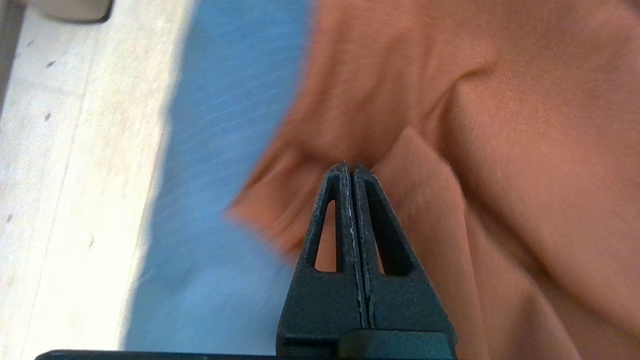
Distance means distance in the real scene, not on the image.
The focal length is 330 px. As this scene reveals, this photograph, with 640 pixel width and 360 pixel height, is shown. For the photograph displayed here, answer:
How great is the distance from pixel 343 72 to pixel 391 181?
5.8 centimetres

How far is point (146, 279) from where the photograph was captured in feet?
0.545

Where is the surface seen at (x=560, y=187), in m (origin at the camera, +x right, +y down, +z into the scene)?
(0.115, 0.002, 0.155)

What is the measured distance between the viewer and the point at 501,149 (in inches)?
6.27

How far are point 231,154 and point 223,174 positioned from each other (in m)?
0.011

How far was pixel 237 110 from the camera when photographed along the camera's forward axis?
17.1 centimetres

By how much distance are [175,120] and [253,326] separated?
0.115 m

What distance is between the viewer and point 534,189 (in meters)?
0.155

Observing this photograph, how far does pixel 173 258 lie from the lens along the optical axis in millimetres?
166

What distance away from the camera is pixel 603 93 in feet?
0.528

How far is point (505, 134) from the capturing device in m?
0.161

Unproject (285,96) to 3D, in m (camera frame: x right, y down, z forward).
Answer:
(-0.018, -0.046, 0.170)

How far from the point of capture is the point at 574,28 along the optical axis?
0.503ft
